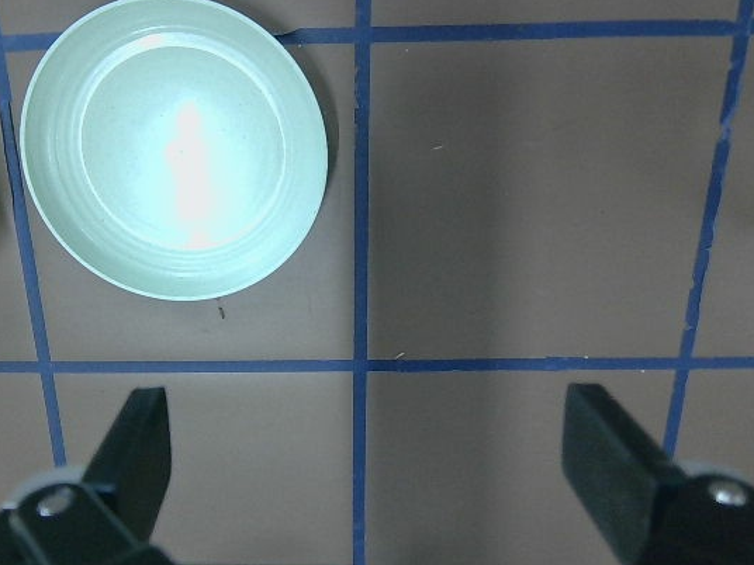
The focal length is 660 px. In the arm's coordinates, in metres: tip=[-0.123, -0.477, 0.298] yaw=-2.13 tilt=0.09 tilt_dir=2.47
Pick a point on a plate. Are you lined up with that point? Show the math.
Plate: at (173, 149)
Where the gripper would land: (348, 168)
Offset right in the picture ≈ -0.116 m
Offset up in the picture ≈ 0.015 m
Picture right, in the arm's axes = (cos(yaw), sin(yaw)) = (cos(-2.13), sin(-2.13)) = (-0.531, -0.848)
Picture up, in the arm's axes = (-sin(yaw), cos(yaw)) = (0.848, -0.531)
Move = offset right × picture right + offset up × picture up = -0.116 × (-0.531, -0.848) + 0.015 × (0.848, -0.531) = (0.074, 0.090) m
New position = tip + move = (-0.123, -0.477) + (0.074, 0.090) = (-0.049, -0.387) m
Distance to move = √(0.074² + 0.090²) = 0.117 m
Lined up (within 0.02 m)? 0.117 ≥ 0.02, so no
